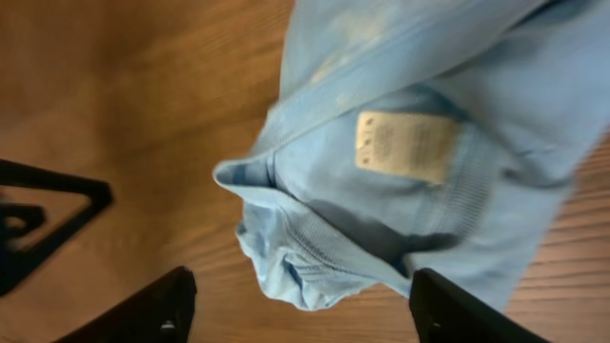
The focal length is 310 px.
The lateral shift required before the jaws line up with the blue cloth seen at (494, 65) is 0.093 metres to the right.
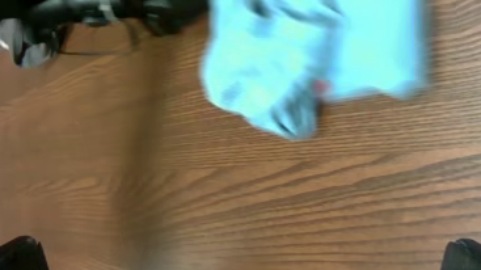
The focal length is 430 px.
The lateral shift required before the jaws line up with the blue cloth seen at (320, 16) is 0.052 metres to the right.
